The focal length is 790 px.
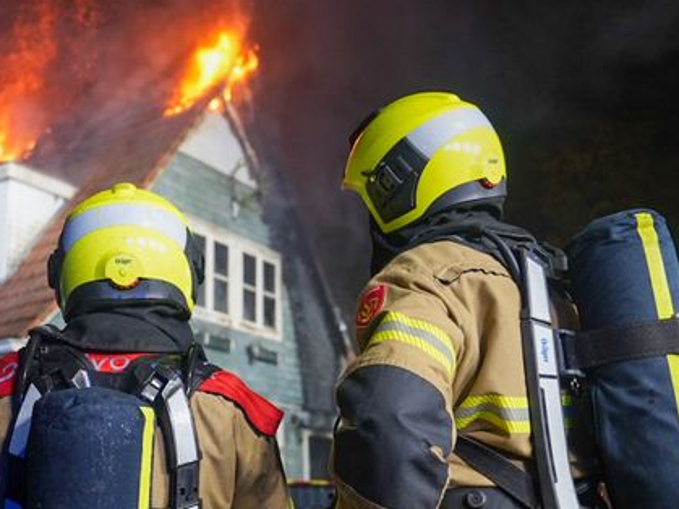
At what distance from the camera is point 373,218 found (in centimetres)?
257

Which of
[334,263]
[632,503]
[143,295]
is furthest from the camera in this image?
[334,263]

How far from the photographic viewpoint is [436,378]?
1.86 metres

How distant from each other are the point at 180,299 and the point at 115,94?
50.0ft

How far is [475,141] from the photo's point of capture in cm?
243

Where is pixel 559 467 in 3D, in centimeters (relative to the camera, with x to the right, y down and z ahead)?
(52, 51, 198)

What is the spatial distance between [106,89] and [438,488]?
16.6 m

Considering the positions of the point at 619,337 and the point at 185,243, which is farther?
the point at 185,243

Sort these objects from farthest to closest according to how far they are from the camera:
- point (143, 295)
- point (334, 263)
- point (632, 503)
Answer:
point (334, 263)
point (143, 295)
point (632, 503)

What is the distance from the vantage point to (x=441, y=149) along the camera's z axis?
2397mm

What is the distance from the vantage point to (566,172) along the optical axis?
1659 cm

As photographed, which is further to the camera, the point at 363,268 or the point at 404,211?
the point at 363,268

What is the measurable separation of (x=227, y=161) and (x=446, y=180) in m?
11.3

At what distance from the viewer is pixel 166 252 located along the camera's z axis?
246cm

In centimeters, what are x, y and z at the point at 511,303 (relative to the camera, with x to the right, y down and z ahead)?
(43, 13, 211)

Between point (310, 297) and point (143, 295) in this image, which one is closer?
point (143, 295)

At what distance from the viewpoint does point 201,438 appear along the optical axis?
2.23 m

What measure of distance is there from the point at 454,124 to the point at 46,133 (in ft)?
51.7

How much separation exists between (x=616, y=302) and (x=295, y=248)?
12.7 m

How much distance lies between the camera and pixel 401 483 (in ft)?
5.66

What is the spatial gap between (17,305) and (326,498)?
4.89m

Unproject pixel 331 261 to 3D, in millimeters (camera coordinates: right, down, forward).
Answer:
(-215, 169, 18723)

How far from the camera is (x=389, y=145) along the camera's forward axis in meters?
2.46
